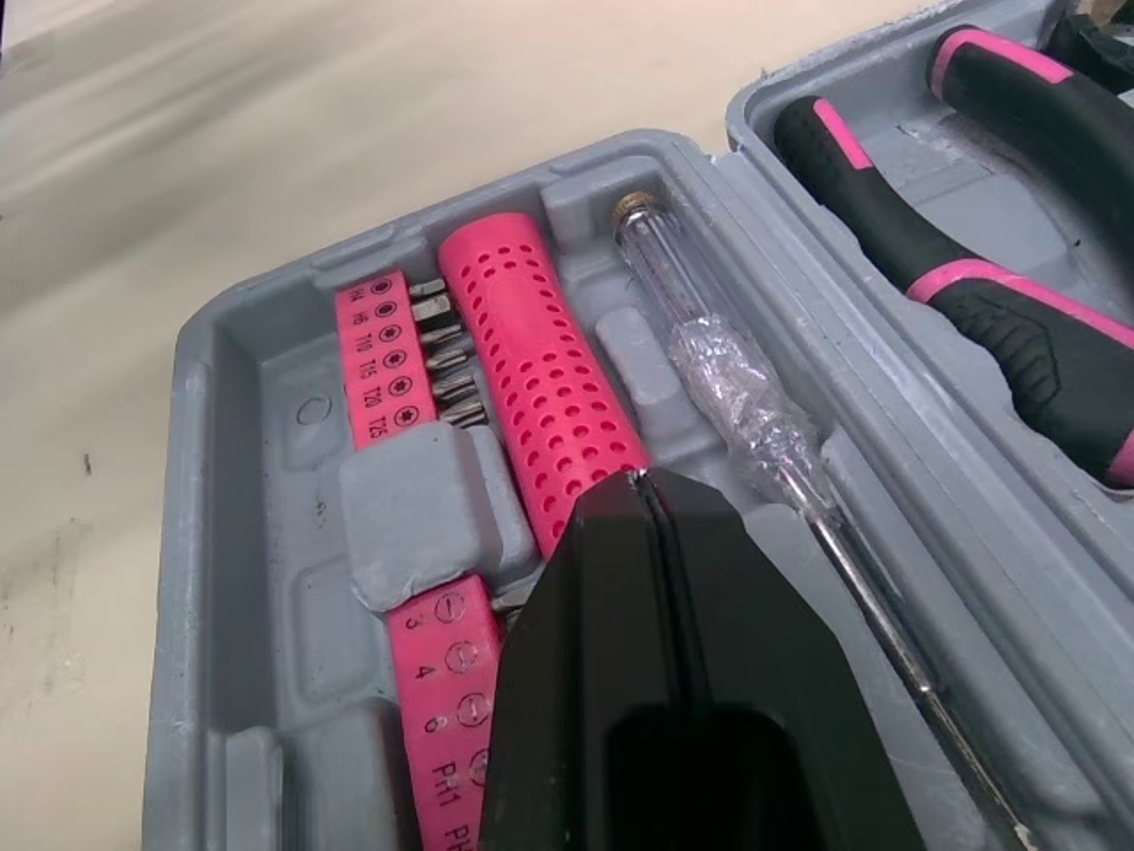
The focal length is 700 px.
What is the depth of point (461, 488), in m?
0.114
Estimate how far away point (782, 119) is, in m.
0.156
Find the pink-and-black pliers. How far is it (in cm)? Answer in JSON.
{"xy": [993, 302], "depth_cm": 11.3}
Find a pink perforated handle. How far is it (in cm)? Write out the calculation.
Position in the image: (534, 380)
Endpoints: (491, 396), (596, 360)
Size in pixels = √((596 - 491)² + (396 - 360)²) = 111 px
Physical size ≈ 2.0 cm
Depth = focal length · physical size / size in pixels = 700 · 2.0 / 111 = 12.6 cm
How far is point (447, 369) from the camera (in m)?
0.139
